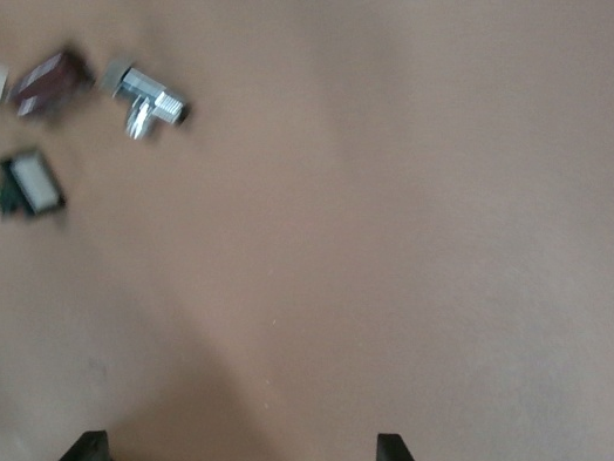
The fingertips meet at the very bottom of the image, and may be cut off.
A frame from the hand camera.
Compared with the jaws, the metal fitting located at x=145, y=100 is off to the left.
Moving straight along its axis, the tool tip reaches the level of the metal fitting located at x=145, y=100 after 15.1cm.
